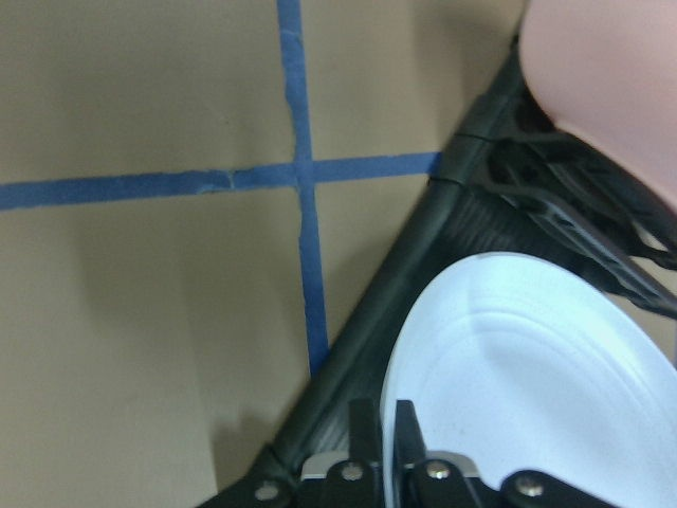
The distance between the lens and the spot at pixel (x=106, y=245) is 19 cm.
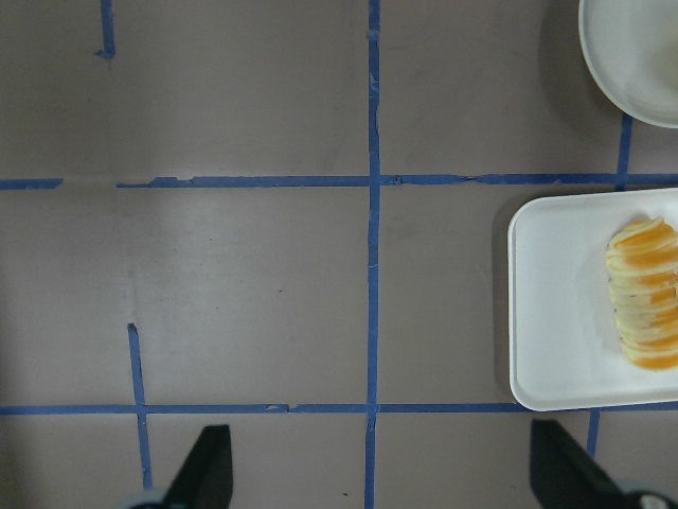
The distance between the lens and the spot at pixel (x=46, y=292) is 50 cm.
